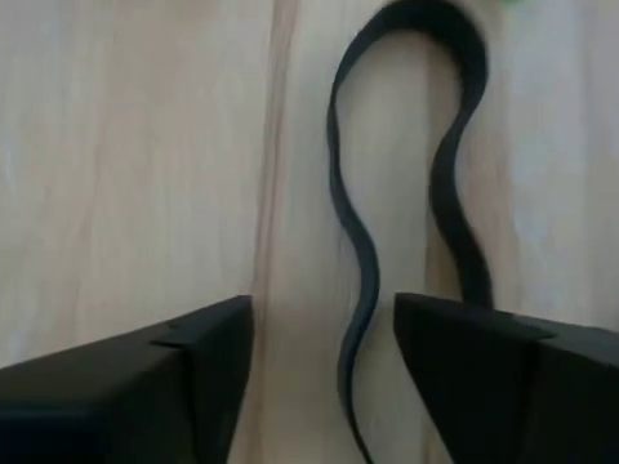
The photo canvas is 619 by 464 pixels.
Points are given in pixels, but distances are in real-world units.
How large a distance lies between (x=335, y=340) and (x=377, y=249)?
0.028 m

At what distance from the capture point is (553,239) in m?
0.123

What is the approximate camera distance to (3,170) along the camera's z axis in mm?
114

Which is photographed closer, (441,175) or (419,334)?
(419,334)

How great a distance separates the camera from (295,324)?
11.3 centimetres

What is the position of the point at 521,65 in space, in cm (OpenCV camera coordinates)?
(6.4, -5.1, 13.1)

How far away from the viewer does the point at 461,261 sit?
0.391 ft

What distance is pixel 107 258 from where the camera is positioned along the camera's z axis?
0.368 ft

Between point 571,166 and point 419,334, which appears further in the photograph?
point 571,166

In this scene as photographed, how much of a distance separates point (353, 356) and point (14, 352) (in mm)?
92

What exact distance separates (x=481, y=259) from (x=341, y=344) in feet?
0.149

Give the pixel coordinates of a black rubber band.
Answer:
(470, 75)

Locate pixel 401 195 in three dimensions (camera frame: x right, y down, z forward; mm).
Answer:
(26, -10, 121)

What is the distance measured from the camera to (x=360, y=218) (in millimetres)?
119

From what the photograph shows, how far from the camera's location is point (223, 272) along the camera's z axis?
0.114m

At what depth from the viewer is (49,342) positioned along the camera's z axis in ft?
0.353

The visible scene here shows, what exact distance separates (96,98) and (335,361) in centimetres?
10.2
